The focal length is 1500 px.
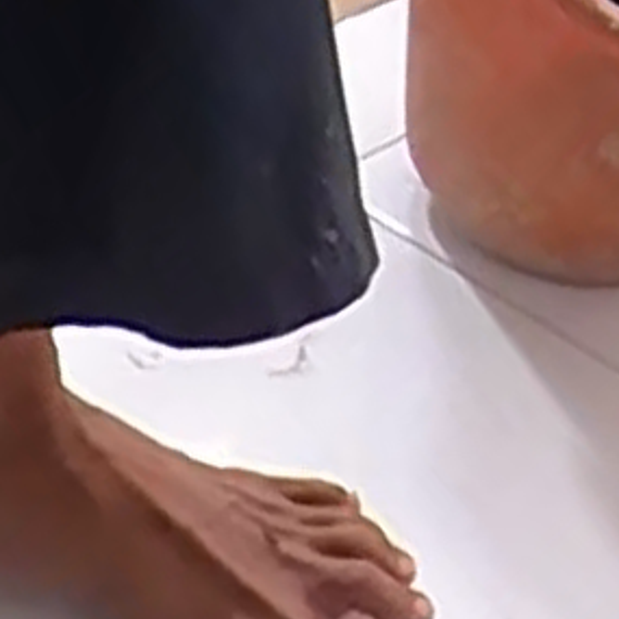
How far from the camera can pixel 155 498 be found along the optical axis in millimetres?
559

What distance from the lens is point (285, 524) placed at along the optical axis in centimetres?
58.8

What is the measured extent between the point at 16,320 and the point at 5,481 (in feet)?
0.269

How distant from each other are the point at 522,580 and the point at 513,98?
0.693 feet

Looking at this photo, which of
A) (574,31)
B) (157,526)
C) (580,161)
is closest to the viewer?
(157,526)

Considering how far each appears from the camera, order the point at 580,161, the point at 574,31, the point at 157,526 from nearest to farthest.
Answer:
the point at 157,526
the point at 574,31
the point at 580,161

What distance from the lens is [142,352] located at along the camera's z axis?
0.711m

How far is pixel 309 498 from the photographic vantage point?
60.6 centimetres

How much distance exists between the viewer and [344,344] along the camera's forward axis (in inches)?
29.08

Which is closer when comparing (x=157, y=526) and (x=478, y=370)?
(x=157, y=526)

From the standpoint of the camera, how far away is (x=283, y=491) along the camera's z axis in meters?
0.606

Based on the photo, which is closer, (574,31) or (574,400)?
(574,31)

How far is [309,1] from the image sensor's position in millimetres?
415

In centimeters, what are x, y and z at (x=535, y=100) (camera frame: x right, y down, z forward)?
(9.9, -9.1, 65.3)

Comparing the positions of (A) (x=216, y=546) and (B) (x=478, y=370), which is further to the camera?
(B) (x=478, y=370)

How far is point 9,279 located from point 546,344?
34.7 cm

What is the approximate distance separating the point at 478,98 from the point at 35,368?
258mm

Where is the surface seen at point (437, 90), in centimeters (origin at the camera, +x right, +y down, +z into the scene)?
(6.2, -10.6, 73.0)

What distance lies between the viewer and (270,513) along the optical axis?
591 mm

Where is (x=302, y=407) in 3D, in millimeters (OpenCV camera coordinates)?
(-3, 47, 712)

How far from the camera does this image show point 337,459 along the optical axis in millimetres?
692

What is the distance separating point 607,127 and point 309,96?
26.2cm
